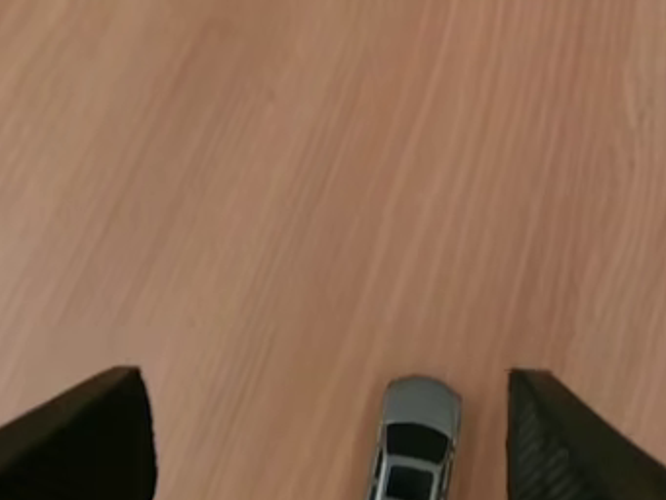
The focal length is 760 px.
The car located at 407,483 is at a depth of 23.7 cm.
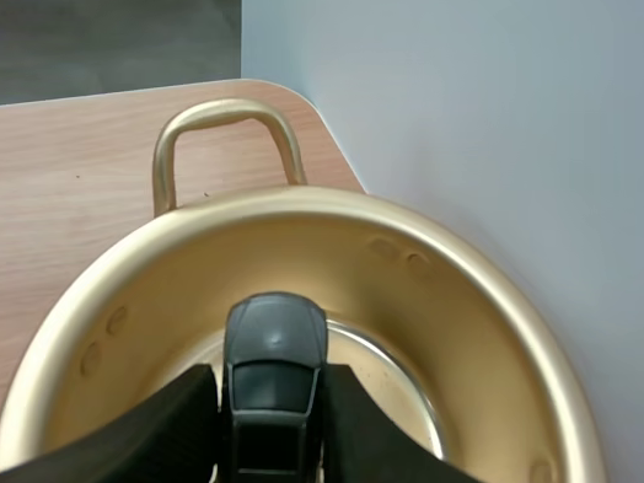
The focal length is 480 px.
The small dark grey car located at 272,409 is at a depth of 9.9 cm.
